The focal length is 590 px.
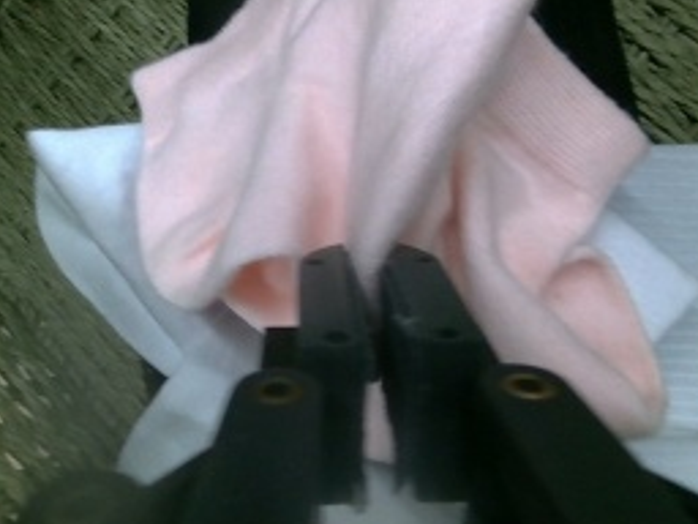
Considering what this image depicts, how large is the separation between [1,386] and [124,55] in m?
0.11

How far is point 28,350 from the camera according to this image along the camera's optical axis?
176 millimetres

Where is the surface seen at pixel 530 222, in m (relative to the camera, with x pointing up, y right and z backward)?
(0.007, 0.031, -0.103)

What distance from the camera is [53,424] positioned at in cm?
15.9

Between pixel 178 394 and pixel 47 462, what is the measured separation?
0.119 feet

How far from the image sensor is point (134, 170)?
0.15 meters

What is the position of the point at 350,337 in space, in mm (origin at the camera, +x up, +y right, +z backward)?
(-10, 0, -81)

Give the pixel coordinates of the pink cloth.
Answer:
(377, 137)

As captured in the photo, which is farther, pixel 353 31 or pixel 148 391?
pixel 148 391

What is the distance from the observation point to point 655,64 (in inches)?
6.41

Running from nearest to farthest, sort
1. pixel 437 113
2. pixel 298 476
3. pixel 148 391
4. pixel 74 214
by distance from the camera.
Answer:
pixel 298 476, pixel 437 113, pixel 74 214, pixel 148 391

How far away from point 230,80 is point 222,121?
1.1 centimetres

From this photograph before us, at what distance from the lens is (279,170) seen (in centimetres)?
10.9

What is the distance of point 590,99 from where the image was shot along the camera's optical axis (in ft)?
0.35

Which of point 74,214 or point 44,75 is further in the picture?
point 44,75

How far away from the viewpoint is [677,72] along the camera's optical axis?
0.529ft

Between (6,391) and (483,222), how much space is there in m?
0.13

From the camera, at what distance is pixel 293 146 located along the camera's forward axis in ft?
0.36
